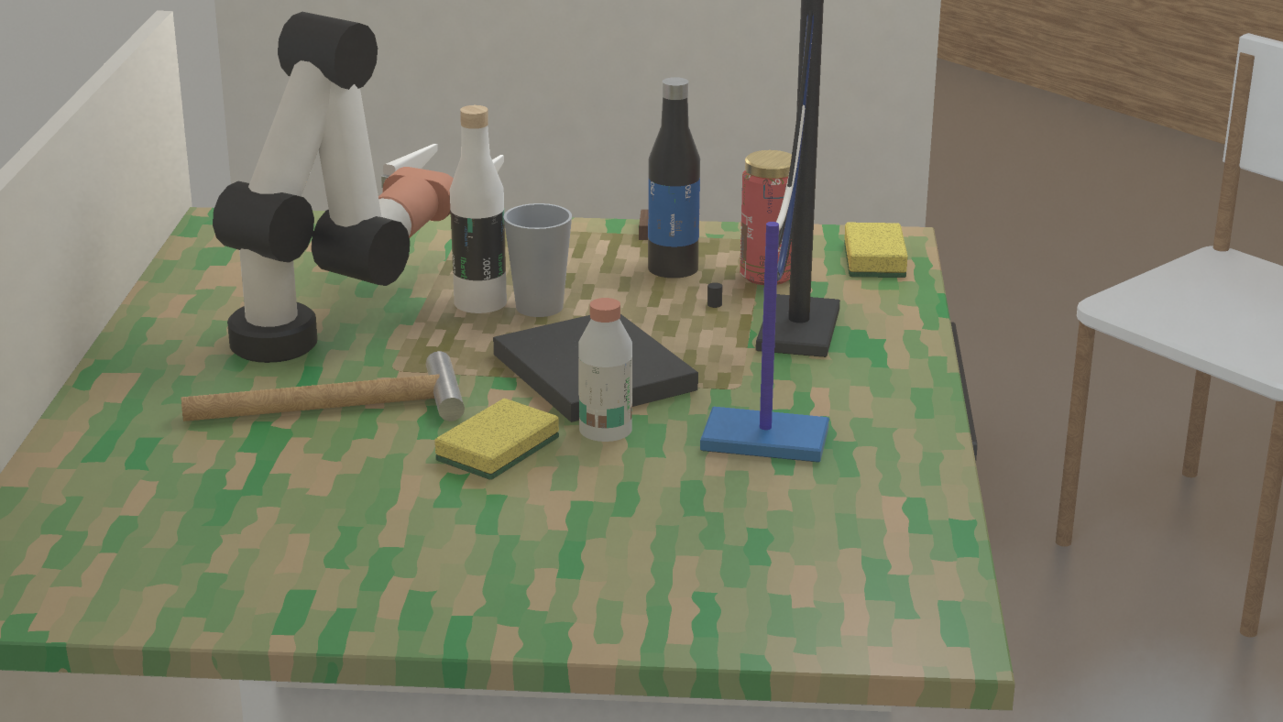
From the lens, the sponge at (875, 250) is about 2.39 m away.
The distance from the camera to the hammer at (336, 395) comes out to 2.07 m.
The cup at (538, 257) has a depth from the camera of 2.25 m.
Relative to the camera, the point at (744, 185) sits at a depth of 2.33 m.
The cap at (715, 295) sits 2.30 m from the camera.
The estimated depth of the point at (688, 205) from the camera is 2.35 m.
The point at (641, 377) lies at roughly 2.10 m from the camera.
From the lens, the point at (737, 412) is about 2.05 m away.
